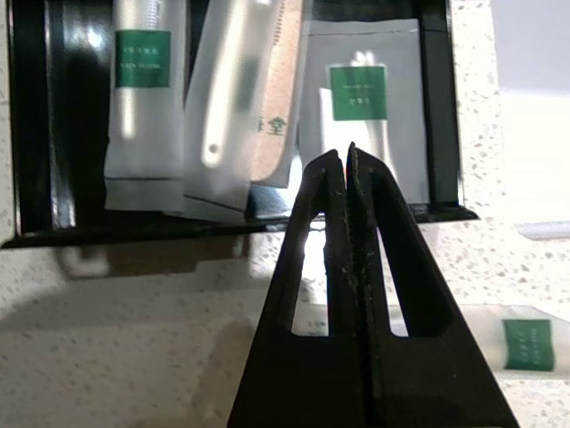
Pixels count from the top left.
**Which is farther away in this picture, pixel 560,2 or pixel 488,74?**
I think pixel 560,2.

**Checking: how far is pixel 351,64 from my camera right now? Round it.**
0.28 m, roughly.

**I'd like the distance from the camera to pixel 403,132. Round it.**
Estimated at 0.28 m.

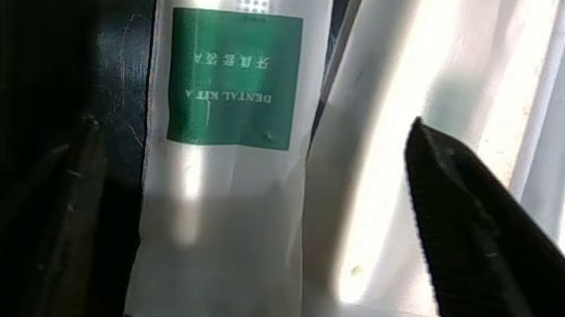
**Checking: how far is pixel 266,253 from my camera right now? Round it.**
0.15 m, roughly.

**I'd like the distance from the camera to pixel 353,149. Round it.**
Estimated at 0.16 m.

